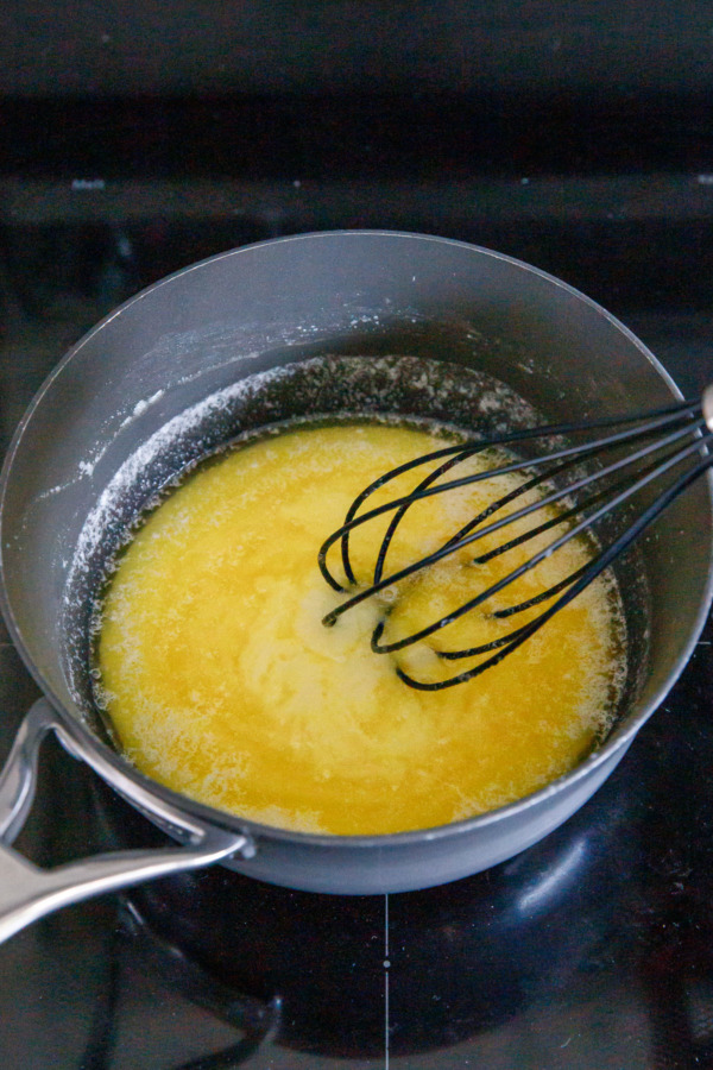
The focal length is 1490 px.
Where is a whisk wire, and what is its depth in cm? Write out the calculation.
Pixel: (478, 477)
Endpoints: (321, 548), (699, 402)
Span in the image = √((699 - 321)² + (548 - 402)²) = 405 px
Actual span ≈ 10.6 cm
Distance from the camera = focal length · actual span / span in the image = 1490 · 10.6 / 405 = 39.0 cm
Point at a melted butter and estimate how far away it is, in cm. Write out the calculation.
Pixel: (319, 685)
Endpoints: (105, 599), (607, 710)
Span in the image = √((607 - 105)² + (710 - 599)²) = 514 px
Actual span ≈ 15.1 cm
Distance from the camera = focal length · actual span / span in the image = 1490 · 15.1 / 514 = 43.8 cm
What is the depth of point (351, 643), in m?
0.437
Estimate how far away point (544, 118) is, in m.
0.504
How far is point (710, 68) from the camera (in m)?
0.490
